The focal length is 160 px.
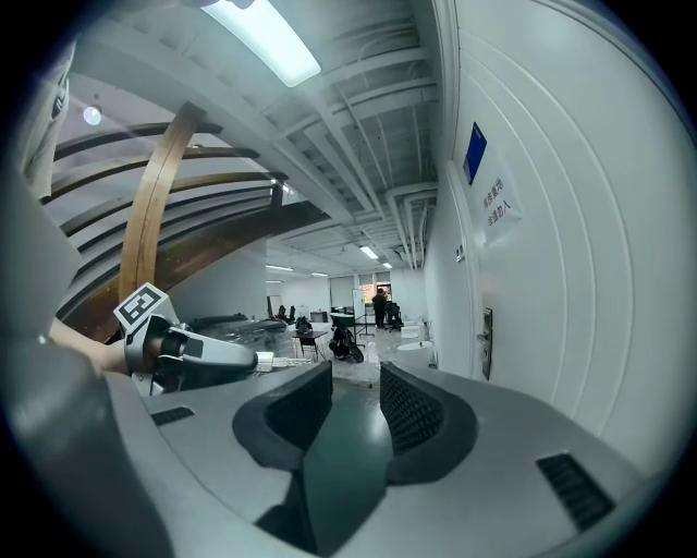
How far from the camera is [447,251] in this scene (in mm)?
1463

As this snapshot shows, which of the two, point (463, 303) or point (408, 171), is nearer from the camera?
point (463, 303)

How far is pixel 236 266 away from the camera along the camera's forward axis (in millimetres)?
2218

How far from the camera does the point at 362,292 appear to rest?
4785mm

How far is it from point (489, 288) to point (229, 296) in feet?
9.111

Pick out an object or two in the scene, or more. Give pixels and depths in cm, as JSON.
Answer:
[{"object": "lock", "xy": [487, 328], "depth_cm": 61.7}]

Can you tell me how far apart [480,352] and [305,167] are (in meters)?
1.895

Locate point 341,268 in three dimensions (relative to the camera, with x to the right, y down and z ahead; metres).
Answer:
(-0.292, -0.475, 4.597)

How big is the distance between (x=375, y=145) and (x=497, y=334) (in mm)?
1655

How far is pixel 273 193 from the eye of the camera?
113.30 inches

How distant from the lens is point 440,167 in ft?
3.495

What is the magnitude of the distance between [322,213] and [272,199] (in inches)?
60.73

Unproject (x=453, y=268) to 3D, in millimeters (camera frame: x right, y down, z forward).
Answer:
(873, -146, 1282)

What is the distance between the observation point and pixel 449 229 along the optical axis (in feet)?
4.062

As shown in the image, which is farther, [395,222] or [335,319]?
[335,319]

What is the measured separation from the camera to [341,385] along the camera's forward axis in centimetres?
225.8

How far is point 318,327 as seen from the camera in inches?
163.79

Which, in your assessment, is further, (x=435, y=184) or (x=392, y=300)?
(x=392, y=300)
